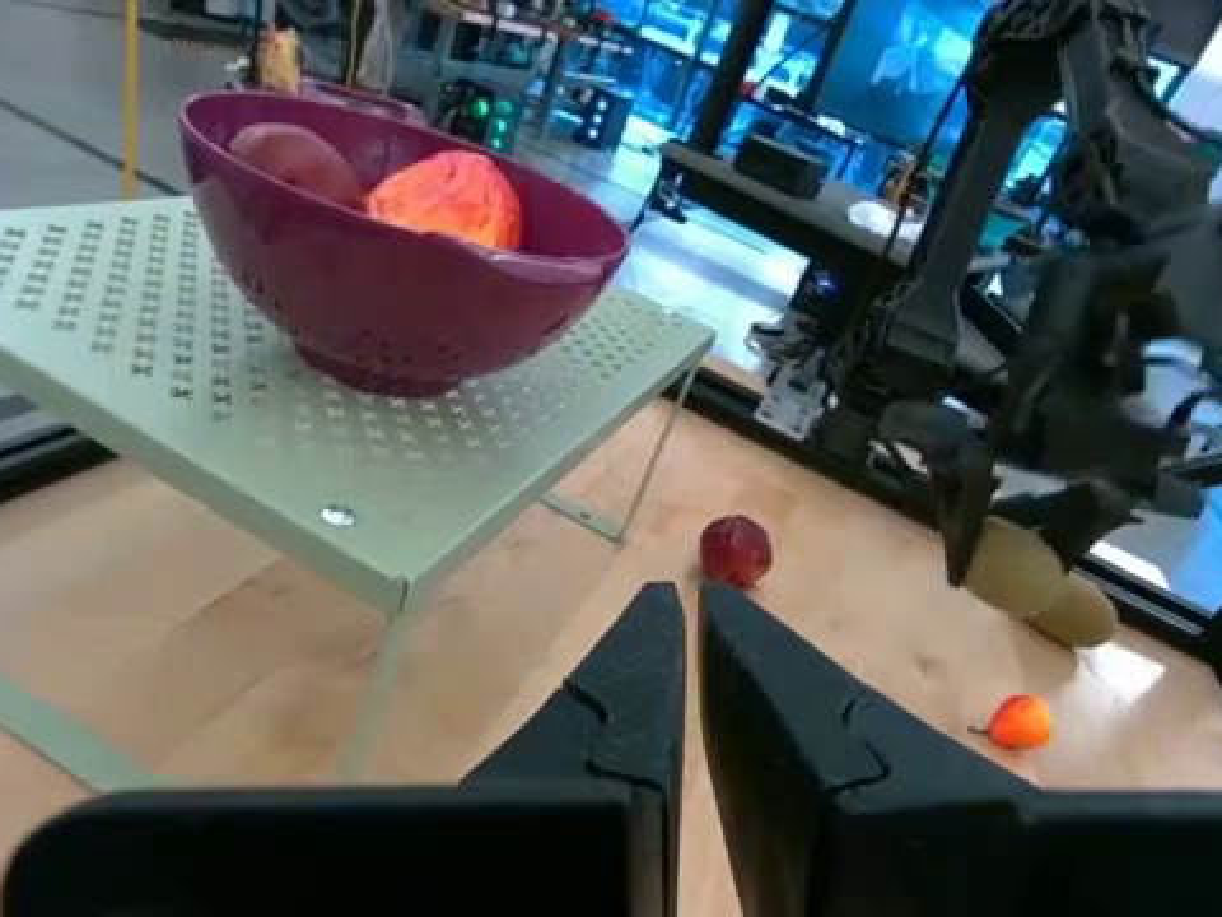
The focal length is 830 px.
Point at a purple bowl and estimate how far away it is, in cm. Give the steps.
Pixel: (411, 309)
Endpoints: (191, 180), (566, 326)
Apparent size = sqrt((566 - 191)^2 + (326 - 180)^2) = 402 px
Actual size ≈ 11.6 cm
Distance from the camera = focal length * actual size / apparent size = 830 * 11.6 / 402 = 24.0 cm
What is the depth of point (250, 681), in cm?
35.3
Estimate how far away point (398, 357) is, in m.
0.250
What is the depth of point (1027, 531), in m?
0.484
